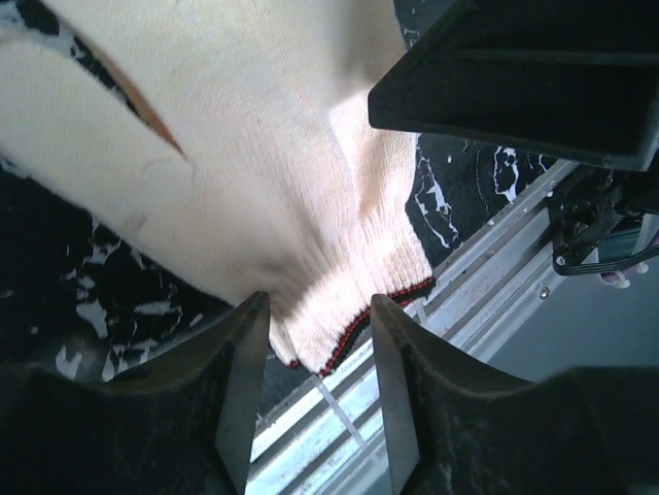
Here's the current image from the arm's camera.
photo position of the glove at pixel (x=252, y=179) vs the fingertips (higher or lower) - higher
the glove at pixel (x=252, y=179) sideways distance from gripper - left by 0.02 meters
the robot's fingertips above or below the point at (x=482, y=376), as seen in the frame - above
